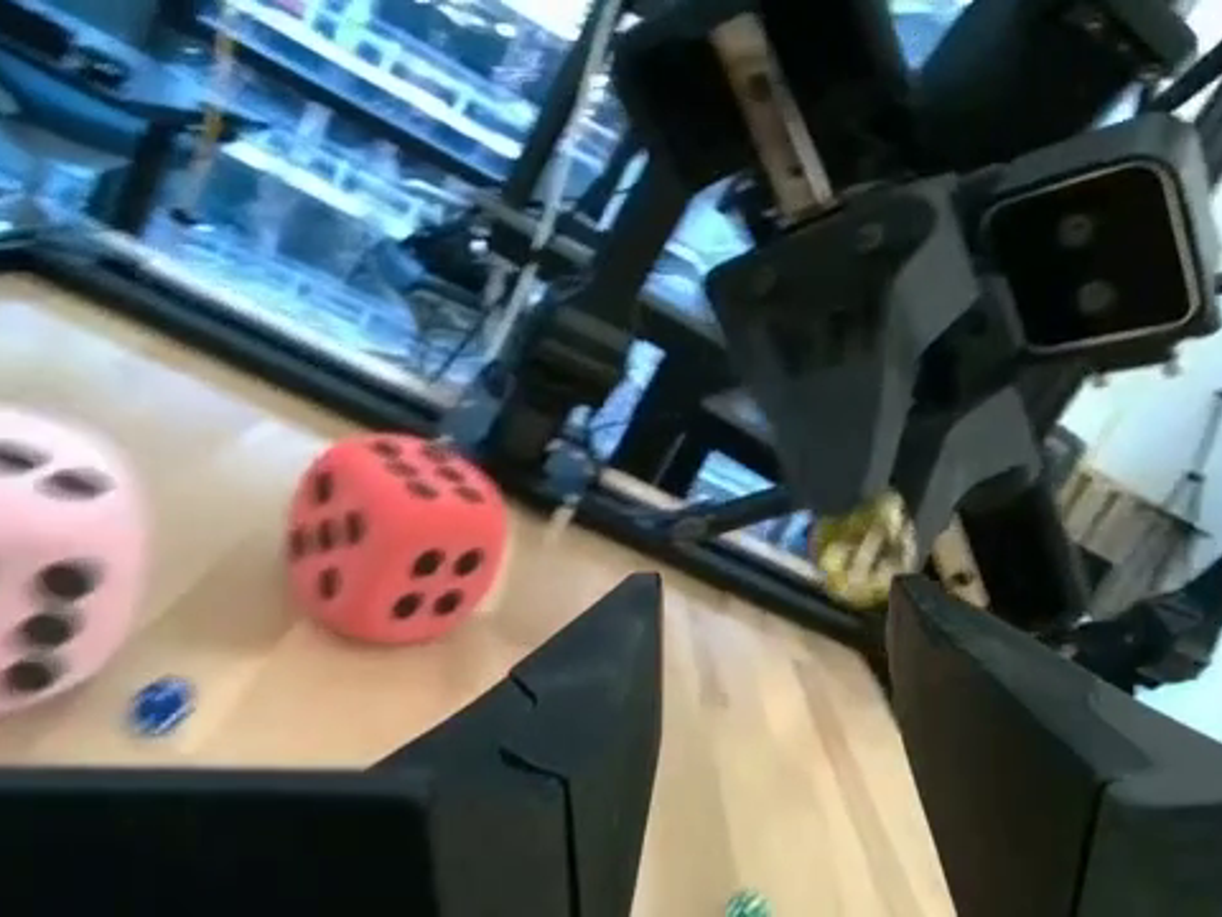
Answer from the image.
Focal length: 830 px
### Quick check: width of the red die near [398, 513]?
11.0 centimetres

